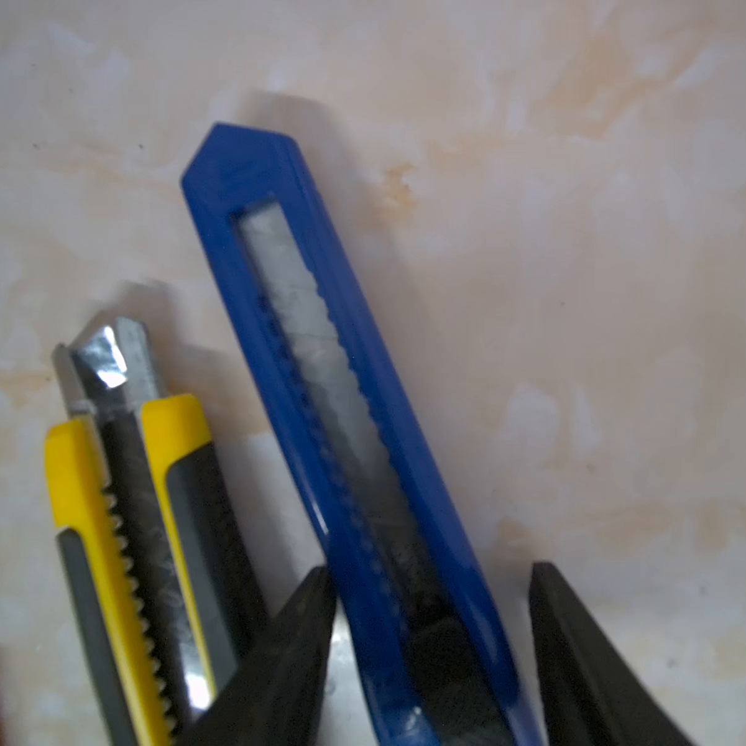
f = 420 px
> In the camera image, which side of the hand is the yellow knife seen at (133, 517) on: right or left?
Left
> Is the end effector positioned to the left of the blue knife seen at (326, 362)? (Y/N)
N
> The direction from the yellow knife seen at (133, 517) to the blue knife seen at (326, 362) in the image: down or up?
Up
